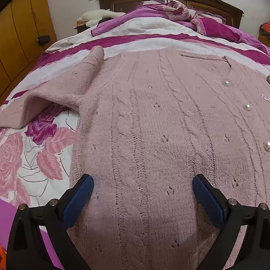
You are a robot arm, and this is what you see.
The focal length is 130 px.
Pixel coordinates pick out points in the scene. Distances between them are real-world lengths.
The distance separating pixel x=186, y=33 and pixel x=109, y=131 is roughly 59.2 cm.
The depth of pixel x=248, y=129 is 11.1 cm.
Of pixel x=109, y=131 and pixel x=104, y=73, the one sitting further away is pixel x=104, y=73.
The distance between the lens and pixel x=87, y=57 is 17.7 cm.
The camera sees pixel x=58, y=189 at a depth of 9.9 cm.
Pixel x=241, y=138 lies at roughly 10.6 cm from the camera.
Seen from the camera, pixel x=186, y=33 lies at a depth of 40.8 cm.
